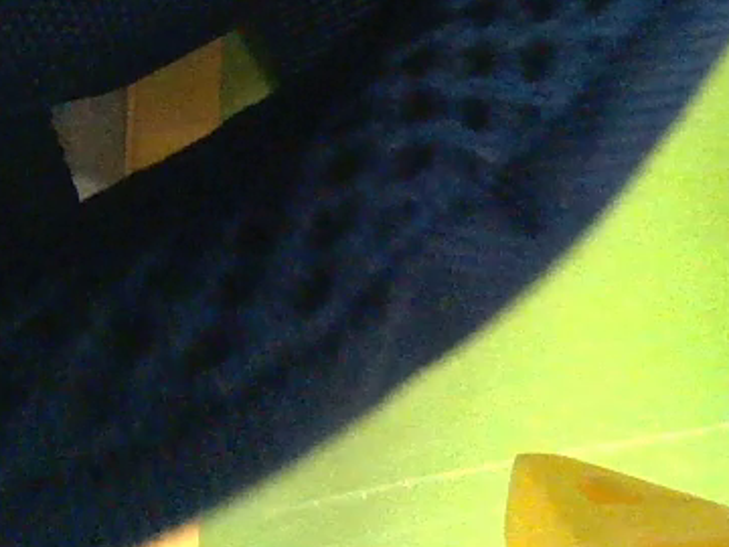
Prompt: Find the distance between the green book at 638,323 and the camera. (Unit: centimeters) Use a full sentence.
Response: The distance from the camera to the green book at 638,323 is 13.7 centimetres.

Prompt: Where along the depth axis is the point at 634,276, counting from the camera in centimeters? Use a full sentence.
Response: Judging by eye, the point at 634,276 is 13.4 centimetres from the camera.

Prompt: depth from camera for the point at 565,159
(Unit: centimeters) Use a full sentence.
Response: Measured from the camera, the point at 565,159 is 5.1 centimetres away.

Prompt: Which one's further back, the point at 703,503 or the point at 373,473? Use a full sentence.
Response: Given the point at 703,503 and the point at 373,473, the farther one from the lens is the point at 373,473.

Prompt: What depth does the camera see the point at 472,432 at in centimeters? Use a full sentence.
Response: From the viewpoint of this photo, the point at 472,432 is 12.6 centimetres away.

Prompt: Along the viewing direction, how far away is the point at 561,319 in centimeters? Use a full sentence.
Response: The distance from the camera to the point at 561,319 is 12.9 centimetres.

